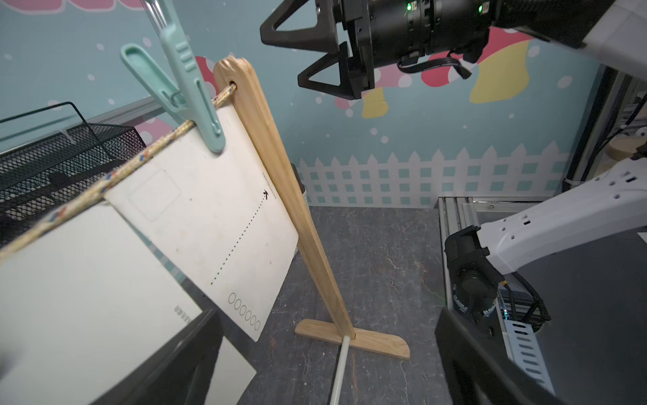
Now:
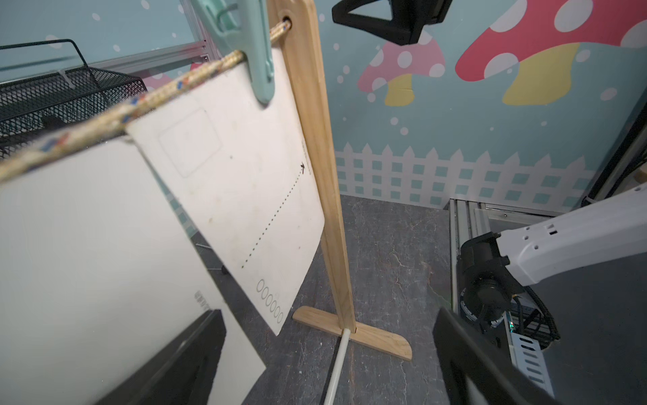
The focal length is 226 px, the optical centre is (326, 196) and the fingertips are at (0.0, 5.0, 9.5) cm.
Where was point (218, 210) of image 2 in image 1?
[184, 241]
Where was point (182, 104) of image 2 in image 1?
[145, 170]
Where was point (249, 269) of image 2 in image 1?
[218, 285]
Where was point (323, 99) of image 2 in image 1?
[274, 136]
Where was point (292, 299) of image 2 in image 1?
[269, 308]
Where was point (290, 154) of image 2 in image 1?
[250, 185]
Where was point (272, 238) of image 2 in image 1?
[239, 257]
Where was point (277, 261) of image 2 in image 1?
[247, 276]
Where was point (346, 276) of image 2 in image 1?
[332, 283]
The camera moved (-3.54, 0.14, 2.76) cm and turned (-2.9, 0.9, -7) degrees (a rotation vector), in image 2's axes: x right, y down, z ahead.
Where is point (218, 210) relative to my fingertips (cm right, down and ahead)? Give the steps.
In image 1: (184, 241)
Lens distortion: small
With the camera's turn undone = (184, 241) rotated by (2.9, -0.9, 7) degrees = (176, 212)
Parallax in x = 176 - 218 = -42 px
Pixels from centre = 176 - 326 = -150 px
Depth = (focal length × move right - pixels from centre × move ahead) / parallax = (226 × (-3.54) - (-150) × 2.76) / (-42) = (-800.04 - (-414)) / (-42) = -386.04 / (-42) = 9.2 cm
Right of the camera = (x - centre x) × depth / focal length = (218 - 326) × 9.2 / 226 = -4.4 cm
Down from the camera = (y - centre y) × depth / focal length = (210 - 196) × 9.2 / 226 = 0.6 cm
From the fingertips = (right, down, depth) - fingertips = (-4.4, 0.6, 9.2) - (0.0, 5.0, 9.5) = (-4.4, -4.4, -0.3) cm
Would closing now pinch that exact spot? no
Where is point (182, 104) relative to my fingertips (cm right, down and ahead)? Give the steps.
In image 1: (145, 170)
Lens distortion: small
With the camera's turn undone = (145, 170) rotated by (2.9, -0.9, 7) degrees = (143, 135)
Parallax in x = 143 - 182 = -39 px
Pixels from centre = 143 - 326 = -183 px
Depth = (focal length × move right - pixels from centre × move ahead) / parallax = (226 × (-3.54) - (-183) × 2.76) / (-39) = (-800.04 - (-505.08)) / (-39) = -294.96 / (-39) = 7.6 cm
Right of the camera ≈ -4.8 cm
Down from the camera ≈ -2.9 cm
From the fingertips = (right, down, depth) - fingertips = (-4.8, -2.9, 7.6) - (0.0, 5.0, 9.5) = (-4.8, -7.9, -1.9) cm
Would closing now pinch that exact spot? no
